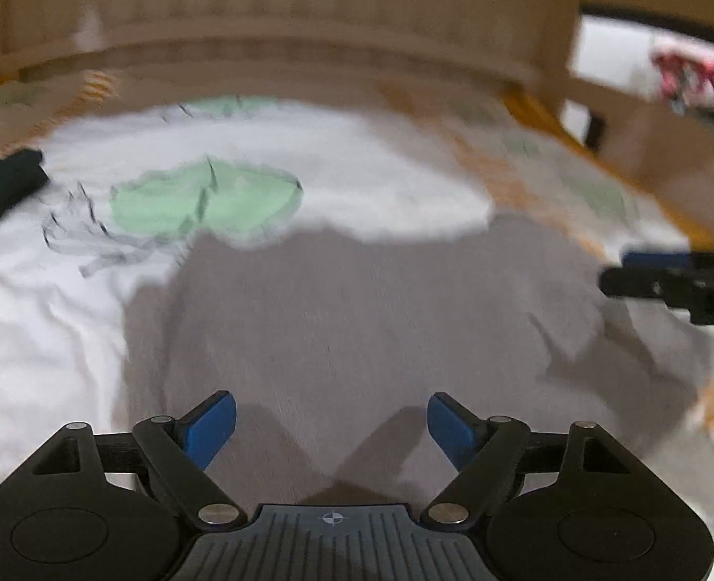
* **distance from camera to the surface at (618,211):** 553 millimeters
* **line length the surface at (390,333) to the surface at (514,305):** 97 millimeters
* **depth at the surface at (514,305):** 254 millimeters
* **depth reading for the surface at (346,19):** 948 millimeters
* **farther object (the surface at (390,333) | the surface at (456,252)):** the surface at (456,252)
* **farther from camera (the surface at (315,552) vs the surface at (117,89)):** the surface at (117,89)
